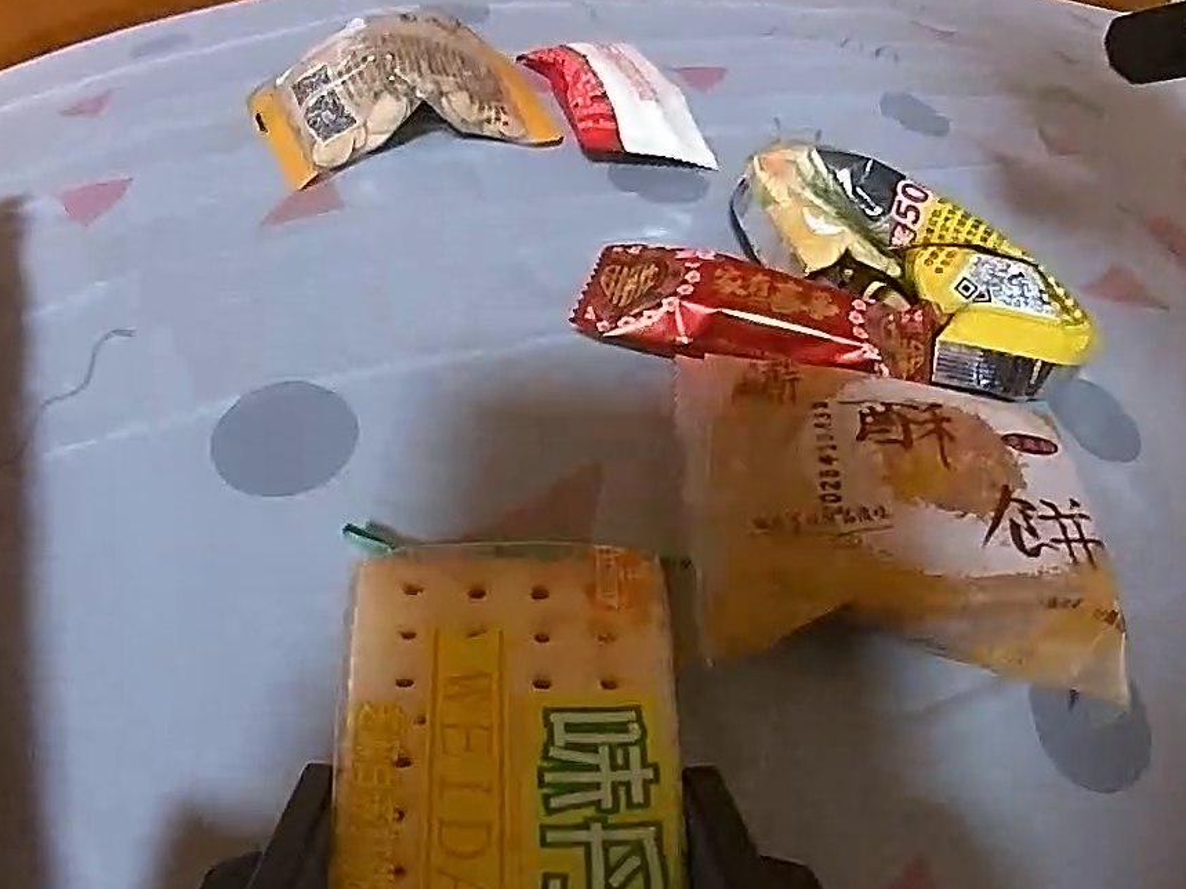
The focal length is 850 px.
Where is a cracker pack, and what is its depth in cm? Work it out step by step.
Position in the image: (508, 841)
Opposite edges: (332, 842), (684, 855)
Apparent size = sqrt((684 - 332)^2 + (855 - 842)^2) = 352 px
Actual size: about 4.5 cm
Depth = focal length * actual size / apparent size = 850 * 4.5 / 352 = 10.9 cm
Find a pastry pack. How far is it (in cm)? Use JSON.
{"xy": [916, 534], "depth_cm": 13.4}
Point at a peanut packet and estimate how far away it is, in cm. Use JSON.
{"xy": [391, 93], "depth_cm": 22.2}
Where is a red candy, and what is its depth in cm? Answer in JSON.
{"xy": [736, 314], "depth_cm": 17.4}
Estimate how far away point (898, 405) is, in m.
0.153
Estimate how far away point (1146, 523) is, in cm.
16.2
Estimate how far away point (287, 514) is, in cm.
15.9
